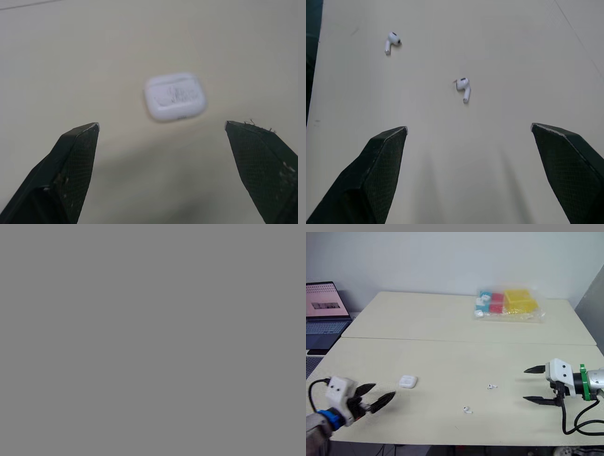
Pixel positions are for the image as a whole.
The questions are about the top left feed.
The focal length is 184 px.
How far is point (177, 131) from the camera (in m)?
0.15
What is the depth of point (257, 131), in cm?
7.8
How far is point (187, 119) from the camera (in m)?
0.16
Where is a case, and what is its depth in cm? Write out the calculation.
Position in the image: (175, 96)
Edges: (146, 102), (203, 91)
Span in pixels = √((203 - 146)² + (102 - 91)²) = 58 px
Actual span ≈ 5.4 cm
Depth = focal length × actual span / span in pixels = 184 × 5.4 / 58 = 17.1 cm
